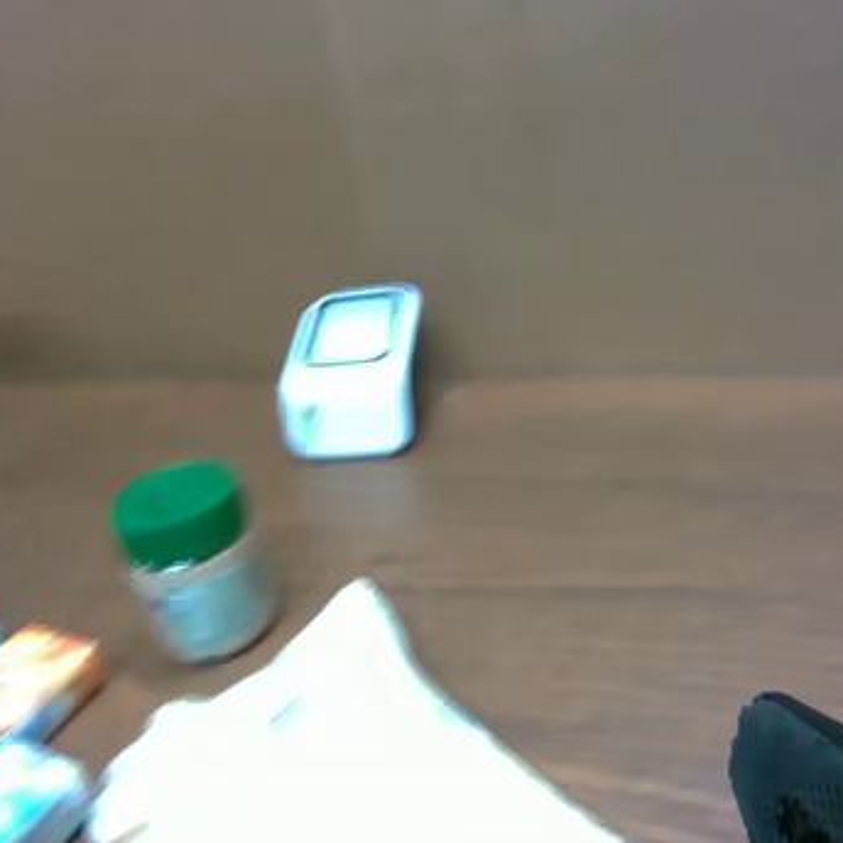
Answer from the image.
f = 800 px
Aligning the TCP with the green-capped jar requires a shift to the left.
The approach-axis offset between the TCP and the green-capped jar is 9.5 inches.
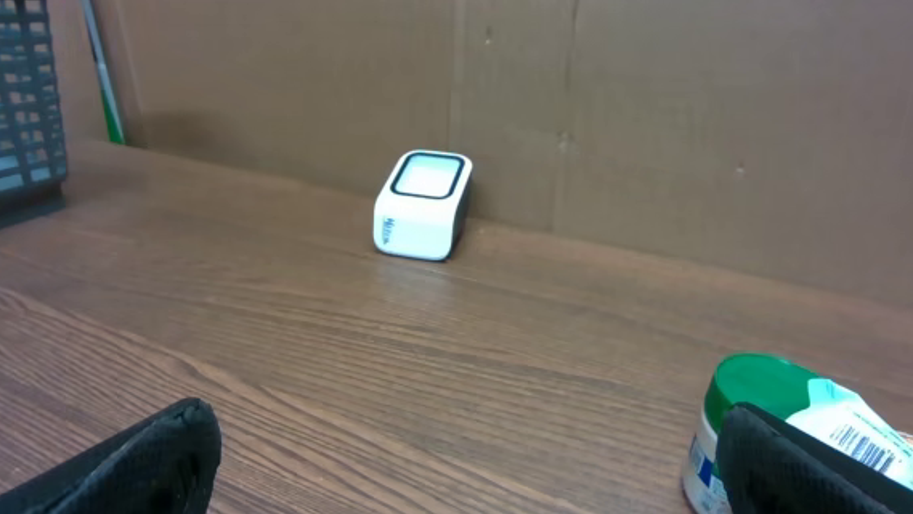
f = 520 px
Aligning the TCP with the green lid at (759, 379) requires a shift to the right.
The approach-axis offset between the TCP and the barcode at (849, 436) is 3.6 inches.
